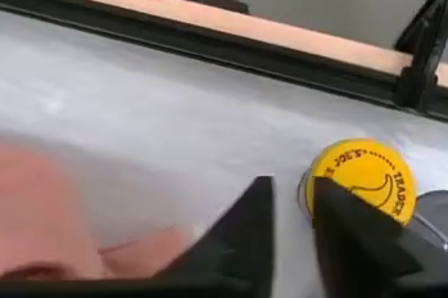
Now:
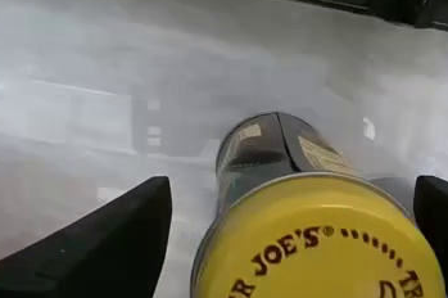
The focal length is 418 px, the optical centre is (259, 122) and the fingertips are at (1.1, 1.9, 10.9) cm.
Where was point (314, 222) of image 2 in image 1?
[359, 147]
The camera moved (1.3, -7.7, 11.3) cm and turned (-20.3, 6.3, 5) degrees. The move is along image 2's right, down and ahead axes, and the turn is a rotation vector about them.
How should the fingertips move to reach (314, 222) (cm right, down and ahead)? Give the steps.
Match in image 1: (359, 147)
Lens distortion: small
Without the rotation = (359, 147) rotated by (20.3, -6.3, -5) degrees = (310, -11)
Parallax in y = -11 - 222 = -233 px
Pixels from centre = -11 - 122 = -133 px
Depth = (focal length * move down - pixels from centre * move ahead) / parallax = (418 * (-7.7) - (-133) * 11.3) / (-233) = (-3218.6 - (-1502.9)) / (-233) = -1715.7 / (-233) = 7.4 cm
Right of the camera = (x - centre x) * depth / focal length = (314 - 259) * 7.4 / 418 = 1.0 cm
Down from the camera = (y - centre y) * depth / focal length = (222 - 122) * 7.4 / 418 = 1.8 cm
Offset = (right, down, depth) - fingertips = (1.0, 1.8, 7.4) - (1.1, 1.9, 10.9) = (-0.1, -0.1, -3.5) cm
Between the fingers? maybe
